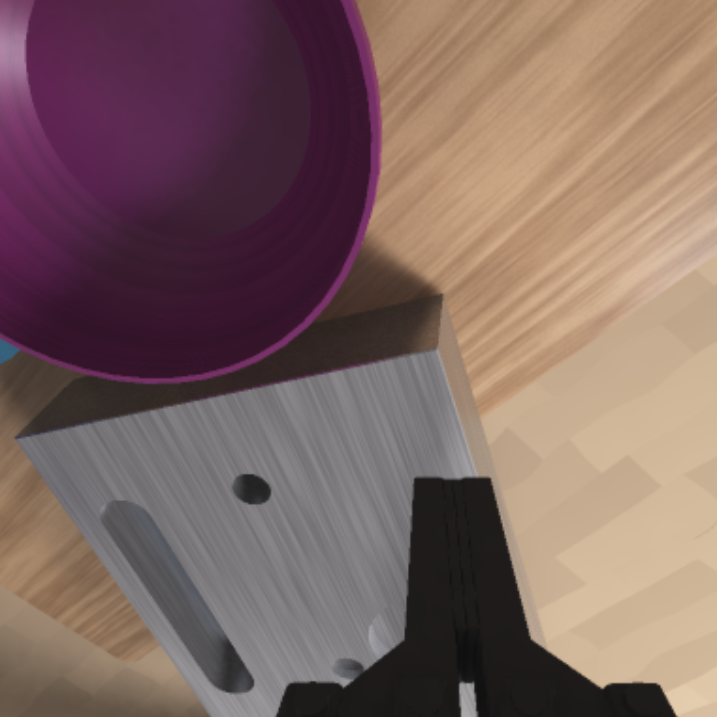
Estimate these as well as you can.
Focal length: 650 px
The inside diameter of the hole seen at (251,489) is 1.4 centimetres.
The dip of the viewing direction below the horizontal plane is 58°.
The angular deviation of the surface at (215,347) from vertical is 11°.
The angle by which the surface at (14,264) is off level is 66°.
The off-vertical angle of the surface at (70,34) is 90°.
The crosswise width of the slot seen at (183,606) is 2.1 centimetres.
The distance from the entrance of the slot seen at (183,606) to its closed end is 2.0 centimetres.
